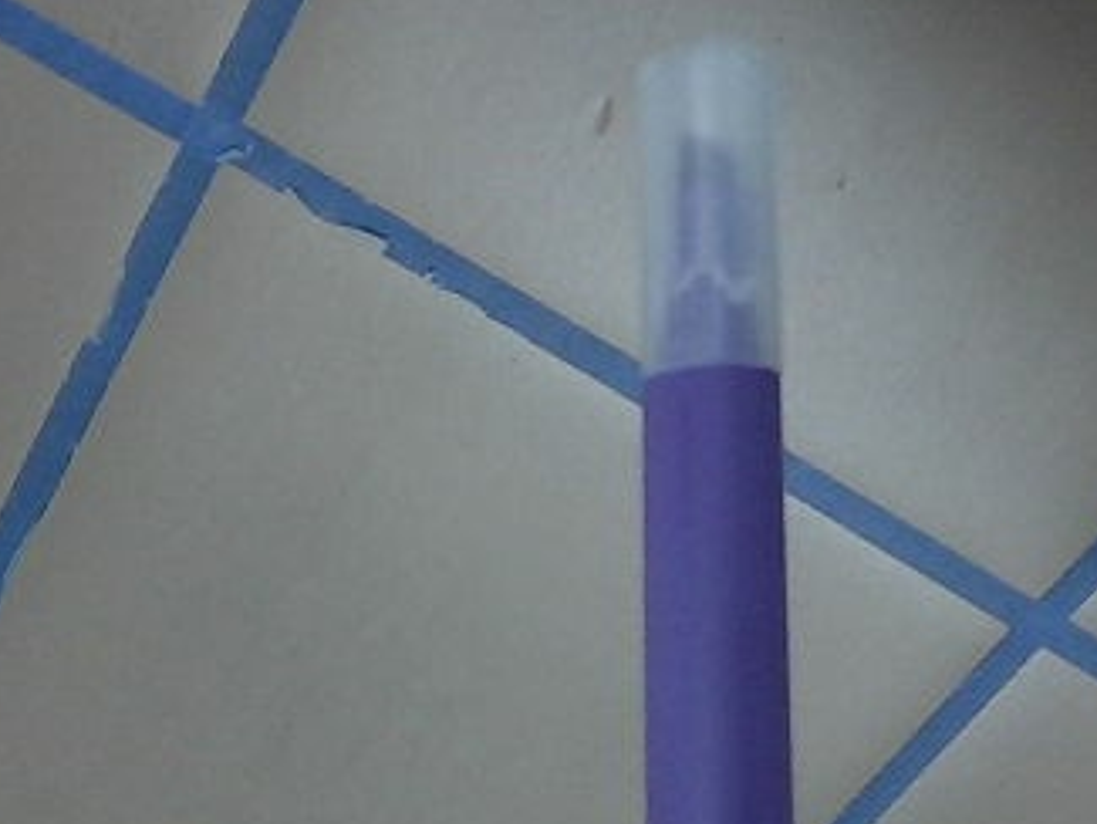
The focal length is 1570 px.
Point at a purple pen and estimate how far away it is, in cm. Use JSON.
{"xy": [717, 579], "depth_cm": 16.4}
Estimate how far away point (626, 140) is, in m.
0.349
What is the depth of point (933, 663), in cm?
41.3
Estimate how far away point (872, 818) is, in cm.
44.0
